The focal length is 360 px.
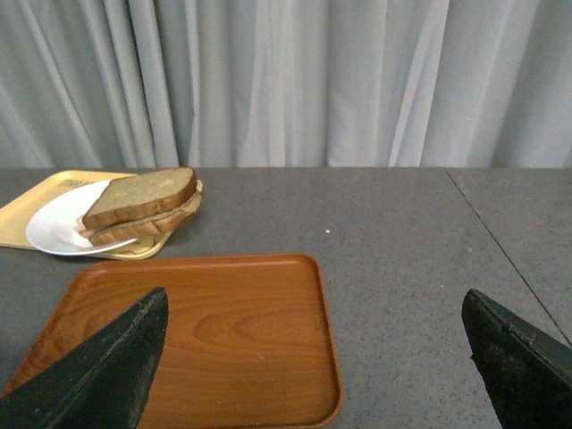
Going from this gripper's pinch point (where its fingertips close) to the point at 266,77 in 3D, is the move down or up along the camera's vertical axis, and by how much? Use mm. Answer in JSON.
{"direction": "up", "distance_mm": 263}

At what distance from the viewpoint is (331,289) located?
1.417 ft

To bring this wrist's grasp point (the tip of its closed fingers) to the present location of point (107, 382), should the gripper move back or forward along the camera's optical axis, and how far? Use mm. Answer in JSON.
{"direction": "back", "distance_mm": 29}

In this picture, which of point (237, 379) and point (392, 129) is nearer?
point (237, 379)

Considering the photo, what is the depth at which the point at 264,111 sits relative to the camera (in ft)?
2.104

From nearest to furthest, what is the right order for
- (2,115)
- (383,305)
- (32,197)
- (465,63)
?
(383,305) → (465,63) → (32,197) → (2,115)

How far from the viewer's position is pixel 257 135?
67.1 centimetres

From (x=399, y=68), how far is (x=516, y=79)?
229mm

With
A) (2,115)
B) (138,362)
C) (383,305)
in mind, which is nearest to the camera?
(138,362)

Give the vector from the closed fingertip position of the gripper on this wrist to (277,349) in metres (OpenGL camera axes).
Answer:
(-0.017, -0.111, -0.260)

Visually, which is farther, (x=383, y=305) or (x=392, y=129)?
(x=392, y=129)

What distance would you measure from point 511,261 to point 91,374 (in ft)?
1.750

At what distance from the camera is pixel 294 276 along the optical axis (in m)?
0.452

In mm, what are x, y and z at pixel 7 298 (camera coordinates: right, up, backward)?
(-339, -97, -429)

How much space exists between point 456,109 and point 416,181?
0.142m

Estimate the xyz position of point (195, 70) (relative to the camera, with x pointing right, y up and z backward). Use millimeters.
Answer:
(-156, 255, -609)

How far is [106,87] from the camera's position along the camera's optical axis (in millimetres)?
627

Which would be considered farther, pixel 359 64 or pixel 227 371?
pixel 359 64

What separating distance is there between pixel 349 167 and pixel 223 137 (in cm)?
25.6

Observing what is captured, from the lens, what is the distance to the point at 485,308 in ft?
0.292

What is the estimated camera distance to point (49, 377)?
65mm

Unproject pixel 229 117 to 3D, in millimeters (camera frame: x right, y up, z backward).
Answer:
(-108, 191, -671)

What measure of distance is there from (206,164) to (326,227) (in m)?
0.316

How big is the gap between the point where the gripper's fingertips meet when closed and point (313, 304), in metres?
0.322

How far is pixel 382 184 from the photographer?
661 mm

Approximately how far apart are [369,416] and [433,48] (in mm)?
532

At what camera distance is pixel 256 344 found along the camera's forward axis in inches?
14.40
